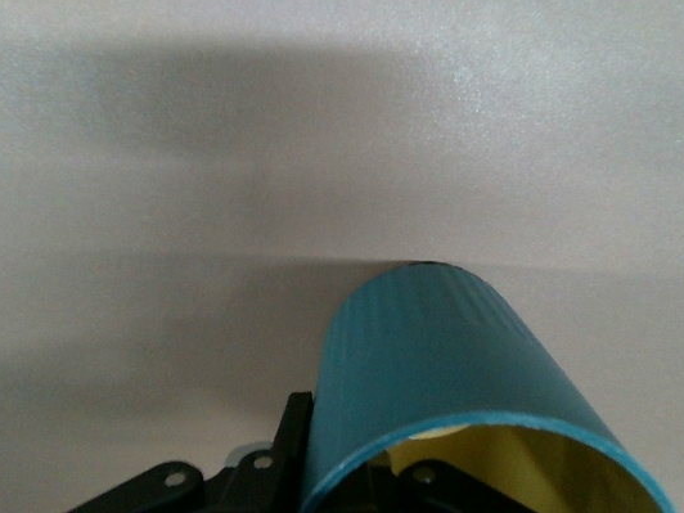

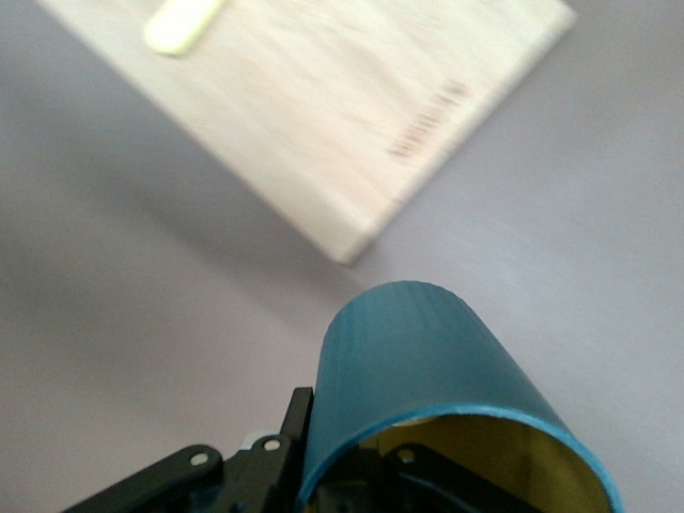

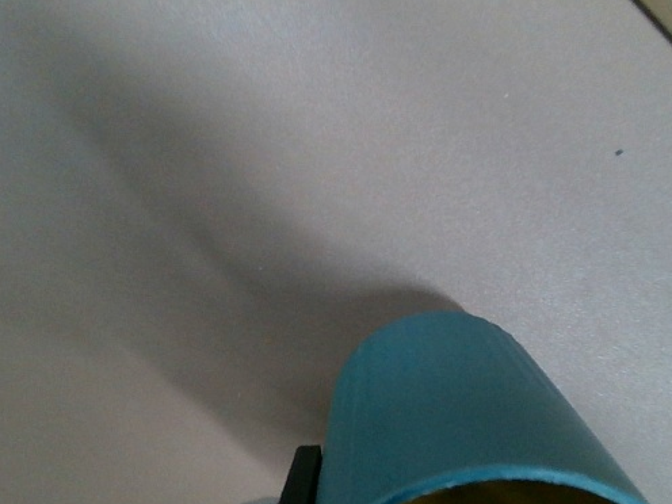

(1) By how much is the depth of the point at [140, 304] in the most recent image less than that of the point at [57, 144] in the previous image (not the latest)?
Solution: 100 mm
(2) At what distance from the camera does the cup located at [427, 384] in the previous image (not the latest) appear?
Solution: 98 mm
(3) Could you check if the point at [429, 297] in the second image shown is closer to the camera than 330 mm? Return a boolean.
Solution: true
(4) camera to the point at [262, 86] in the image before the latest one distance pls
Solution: 284 mm
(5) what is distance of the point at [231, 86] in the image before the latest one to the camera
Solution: 285 mm
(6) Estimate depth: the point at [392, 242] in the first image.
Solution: 172 mm
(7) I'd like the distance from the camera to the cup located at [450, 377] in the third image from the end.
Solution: 102 mm
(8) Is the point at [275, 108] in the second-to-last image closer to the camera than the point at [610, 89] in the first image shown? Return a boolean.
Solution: false
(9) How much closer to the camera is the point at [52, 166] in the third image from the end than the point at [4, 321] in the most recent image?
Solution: 45 mm
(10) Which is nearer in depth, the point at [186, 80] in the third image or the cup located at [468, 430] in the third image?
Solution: the cup located at [468, 430] in the third image
